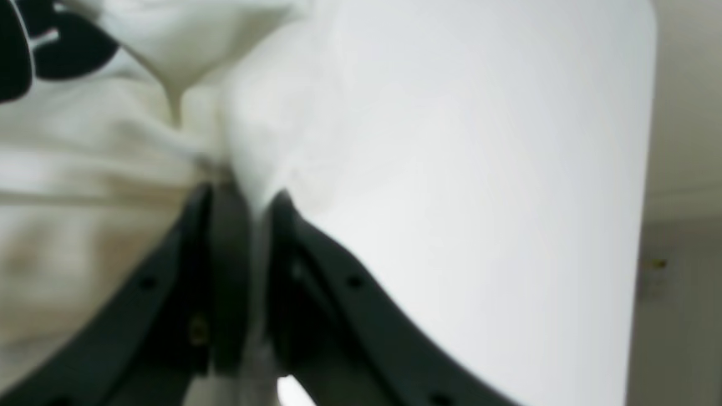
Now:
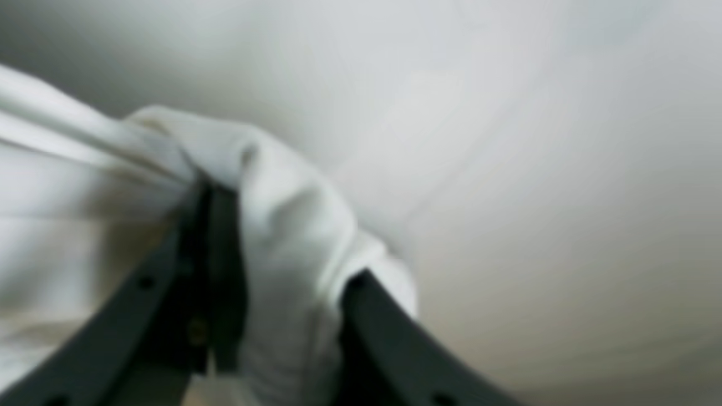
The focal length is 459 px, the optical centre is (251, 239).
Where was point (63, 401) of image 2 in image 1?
on the gripper
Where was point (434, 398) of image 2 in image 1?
on the gripper
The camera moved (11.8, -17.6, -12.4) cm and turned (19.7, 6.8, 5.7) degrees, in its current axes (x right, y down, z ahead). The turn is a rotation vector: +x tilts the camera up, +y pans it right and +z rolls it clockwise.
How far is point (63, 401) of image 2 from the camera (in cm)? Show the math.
In image 1: it moves with the camera, so can't triangulate
Estimated depth ≈ 6.2 cm
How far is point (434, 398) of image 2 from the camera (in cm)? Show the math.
In image 1: it moves with the camera, so can't triangulate
Estimated depth ≈ 6.2 cm
